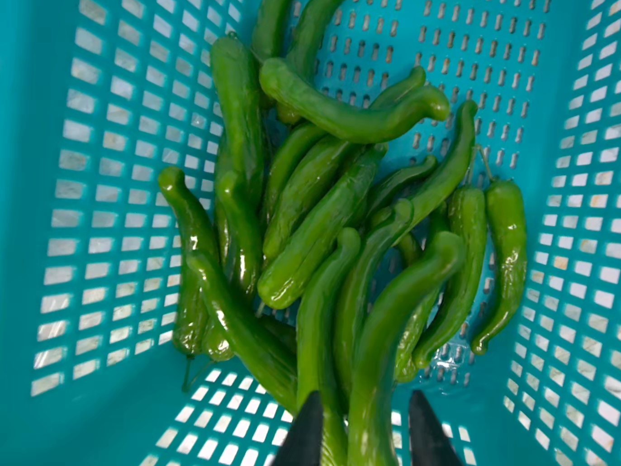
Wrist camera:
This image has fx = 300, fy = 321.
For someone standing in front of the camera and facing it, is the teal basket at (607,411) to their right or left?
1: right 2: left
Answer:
2: left
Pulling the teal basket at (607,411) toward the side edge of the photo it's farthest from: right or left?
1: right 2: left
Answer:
2: left
